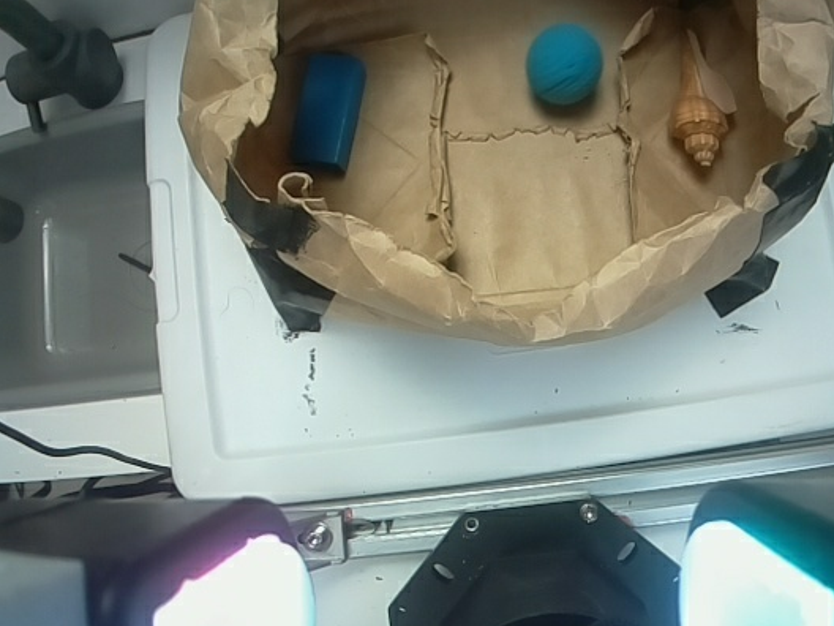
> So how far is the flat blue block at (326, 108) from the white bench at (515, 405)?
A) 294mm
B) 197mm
B
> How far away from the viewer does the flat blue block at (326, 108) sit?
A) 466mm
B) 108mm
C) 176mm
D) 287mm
D
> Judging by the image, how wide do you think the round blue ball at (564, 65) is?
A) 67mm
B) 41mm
B
